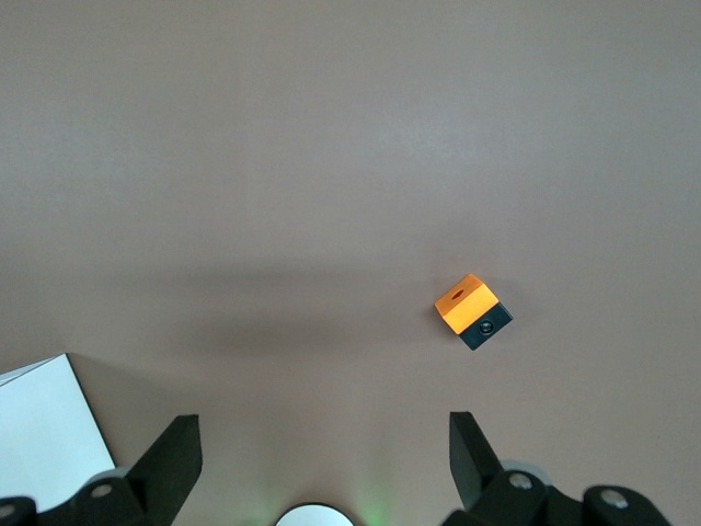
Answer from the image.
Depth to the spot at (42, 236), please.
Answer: around 64.4 centimetres
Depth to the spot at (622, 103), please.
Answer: around 58.3 centimetres
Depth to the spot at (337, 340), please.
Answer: around 65.7 centimetres
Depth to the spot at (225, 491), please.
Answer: around 71.1 centimetres
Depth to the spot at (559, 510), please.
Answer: around 10.0 centimetres
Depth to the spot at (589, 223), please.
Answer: around 61.3 centimetres
